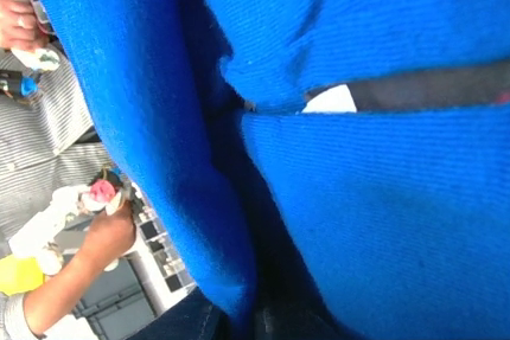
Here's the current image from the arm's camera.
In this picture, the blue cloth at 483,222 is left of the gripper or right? Right
